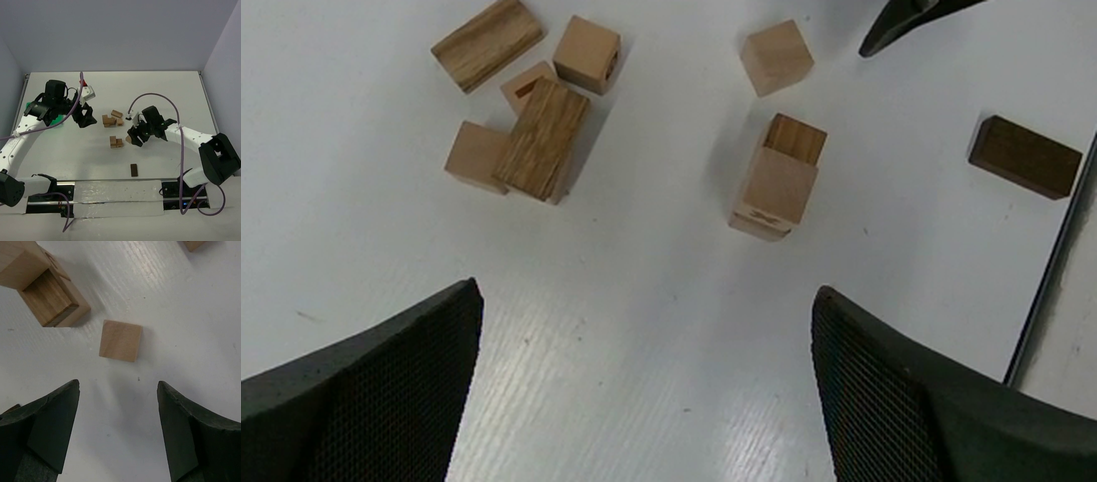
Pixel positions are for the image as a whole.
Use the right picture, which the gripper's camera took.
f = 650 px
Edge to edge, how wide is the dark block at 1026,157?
About 3.4 cm
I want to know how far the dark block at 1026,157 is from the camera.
About 38.7 cm
